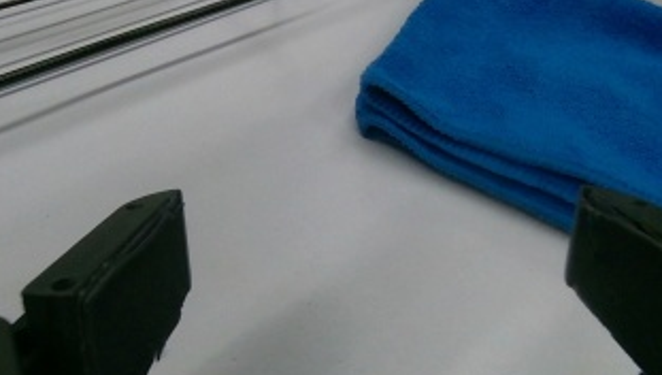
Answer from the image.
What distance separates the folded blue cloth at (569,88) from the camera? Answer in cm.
roughly 20.6 centimetres
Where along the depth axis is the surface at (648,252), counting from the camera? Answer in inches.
roughly 2.9 inches
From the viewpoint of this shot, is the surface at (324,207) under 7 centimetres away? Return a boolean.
false
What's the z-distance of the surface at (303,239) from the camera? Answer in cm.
roughly 16.3 centimetres
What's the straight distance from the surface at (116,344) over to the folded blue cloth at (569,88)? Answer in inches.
roughly 8.1 inches
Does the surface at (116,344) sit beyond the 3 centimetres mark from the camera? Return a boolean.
true
